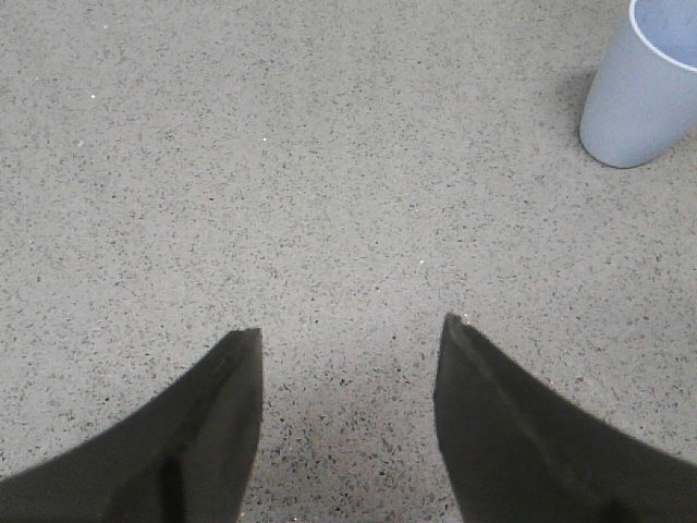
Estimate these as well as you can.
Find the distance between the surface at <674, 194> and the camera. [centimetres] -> 37.3
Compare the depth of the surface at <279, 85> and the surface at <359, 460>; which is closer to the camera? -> surface at <359, 460>
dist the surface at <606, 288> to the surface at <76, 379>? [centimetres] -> 32.2
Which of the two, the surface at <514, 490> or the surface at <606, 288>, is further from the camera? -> surface at <606, 288>
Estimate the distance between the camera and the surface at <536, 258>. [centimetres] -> 34.8
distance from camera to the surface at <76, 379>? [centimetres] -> 30.5
